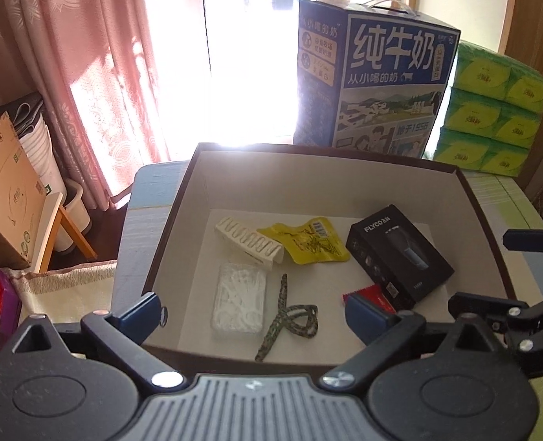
Comparing point (x=176, y=59) and the tall blue milk carton at pixel (x=378, y=81), the more distant object is point (x=176, y=59).
From the viewpoint of this photo, point (x=275, y=41) is one hundred thirty-five centimetres away.
The picture puts the cream comb-like clip at pixel (x=248, y=246) at a depth of thirty-three centimetres.
Seen from the camera, of point (x=441, y=136) and the open cardboard box at pixel (x=197, y=179) the further one is point (x=441, y=136).
In camera coordinates, point (x=183, y=19) has a depth of one hundred seven centimetres.
Measured in 3D, the distance from the open cardboard box at pixel (x=197, y=179) to the tall blue milk carton at pixel (x=378, y=81) is twenty-five centimetres.
The camera is separated from point (x=274, y=83) by one hundred fifty-one centimetres.
